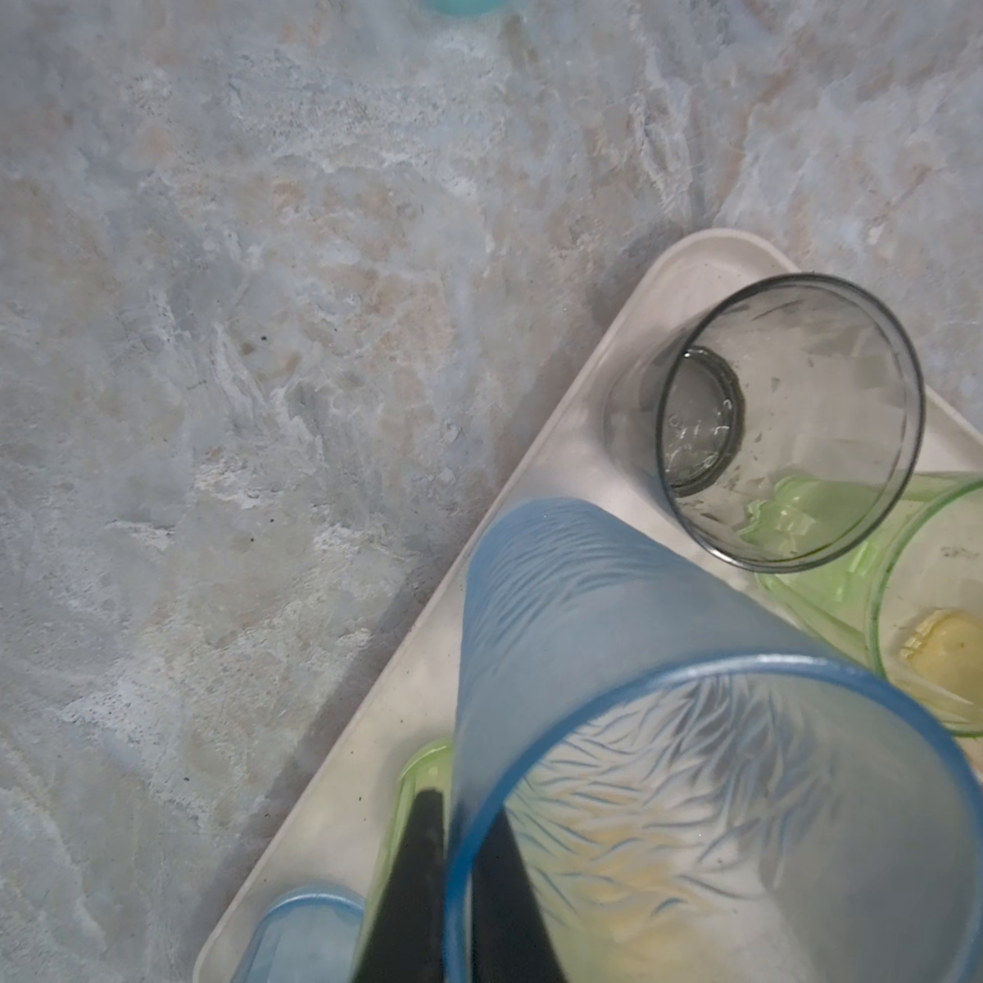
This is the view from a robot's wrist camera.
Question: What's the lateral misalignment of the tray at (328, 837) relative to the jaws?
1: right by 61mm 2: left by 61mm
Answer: 2: left by 61mm

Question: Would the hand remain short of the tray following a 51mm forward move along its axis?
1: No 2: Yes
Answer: 2: Yes

